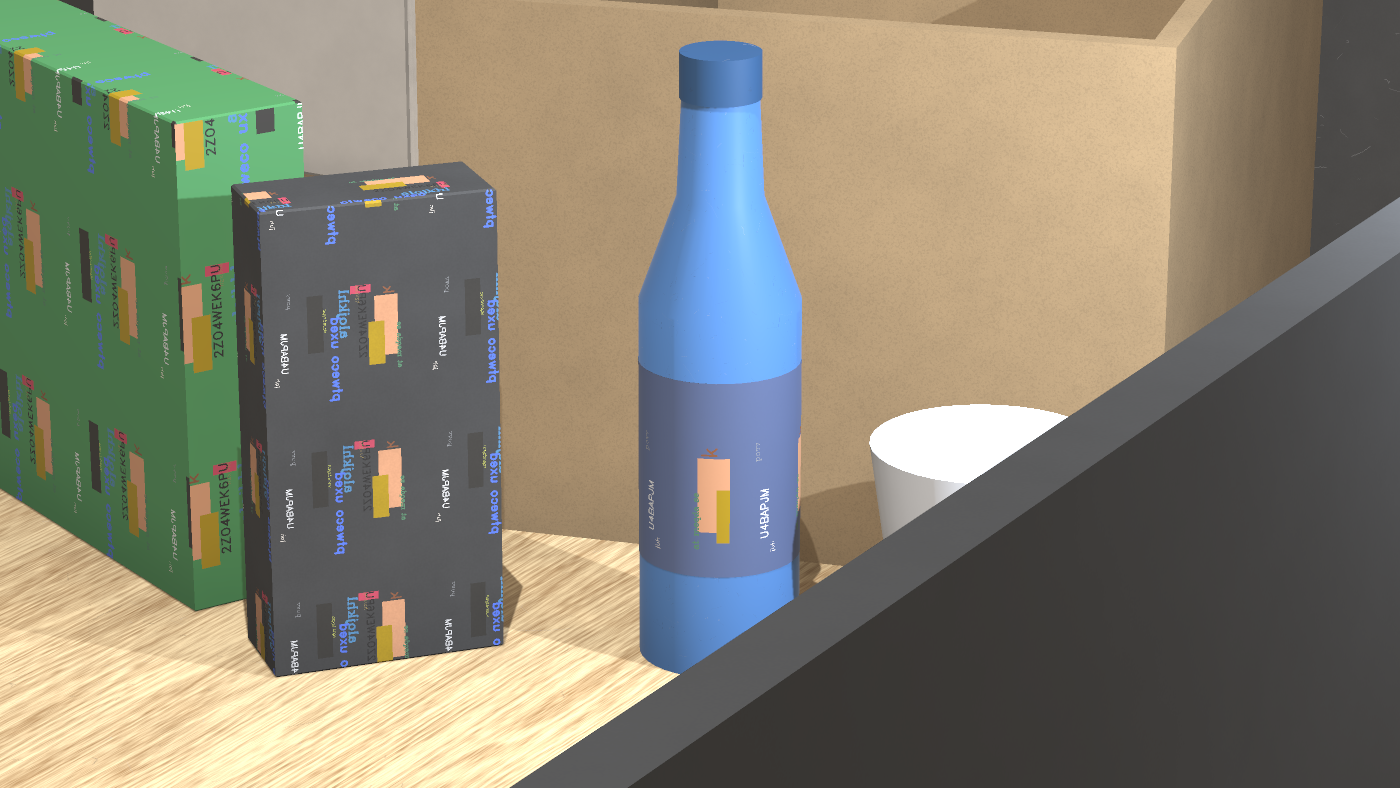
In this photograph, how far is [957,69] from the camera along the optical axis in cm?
154.7

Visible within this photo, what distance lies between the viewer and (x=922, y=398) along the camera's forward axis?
1.59 meters

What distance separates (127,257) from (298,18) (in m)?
2.73

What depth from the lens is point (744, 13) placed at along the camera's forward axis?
1.57 metres

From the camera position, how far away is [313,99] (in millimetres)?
4290

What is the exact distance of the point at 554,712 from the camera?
4.880ft

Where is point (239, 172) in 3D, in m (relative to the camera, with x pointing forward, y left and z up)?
(1.536, 0.172, 0.083)

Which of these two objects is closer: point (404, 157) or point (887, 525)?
point (887, 525)

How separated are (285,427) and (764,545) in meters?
0.18

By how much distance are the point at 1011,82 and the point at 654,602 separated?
0.24 m

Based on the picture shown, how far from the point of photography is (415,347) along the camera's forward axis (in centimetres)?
149.6

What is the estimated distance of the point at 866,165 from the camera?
1569 mm

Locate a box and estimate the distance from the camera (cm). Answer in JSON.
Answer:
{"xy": [369, 415], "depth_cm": 149.8}

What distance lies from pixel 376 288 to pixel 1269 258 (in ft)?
1.63

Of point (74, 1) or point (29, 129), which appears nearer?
point (29, 129)

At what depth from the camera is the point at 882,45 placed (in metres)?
1.55

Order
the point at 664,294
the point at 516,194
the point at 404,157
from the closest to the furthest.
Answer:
the point at 664,294 < the point at 516,194 < the point at 404,157

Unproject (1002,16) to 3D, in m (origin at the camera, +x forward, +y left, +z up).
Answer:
(1.943, -0.143, 0.179)
